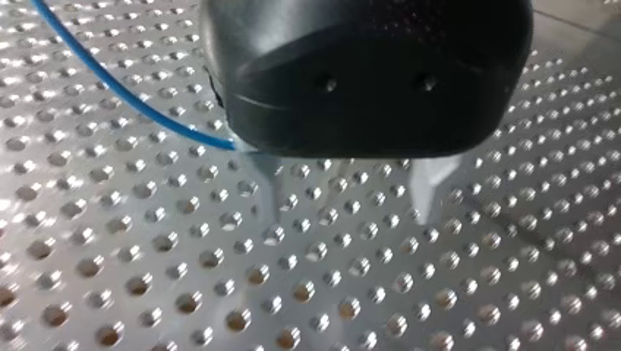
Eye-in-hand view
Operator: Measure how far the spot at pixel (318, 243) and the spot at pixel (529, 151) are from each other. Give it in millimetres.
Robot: About 152 millimetres, straight-line.
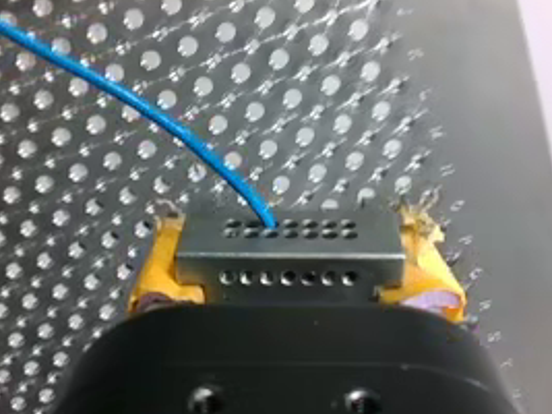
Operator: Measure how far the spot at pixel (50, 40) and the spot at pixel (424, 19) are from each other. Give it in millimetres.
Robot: About 182 millimetres, straight-line.
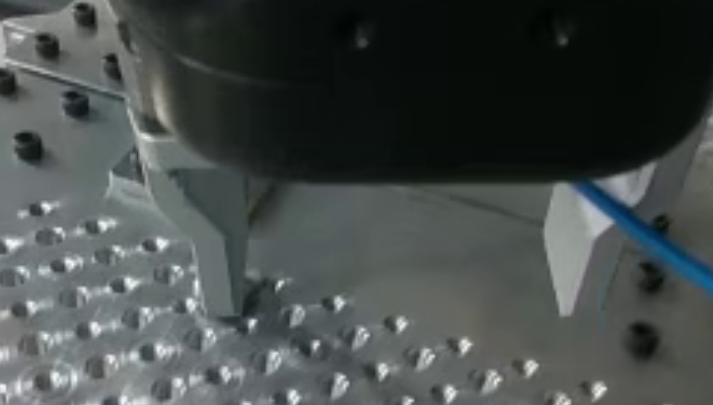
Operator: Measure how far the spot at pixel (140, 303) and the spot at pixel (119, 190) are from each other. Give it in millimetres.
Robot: About 51 millimetres, straight-line.
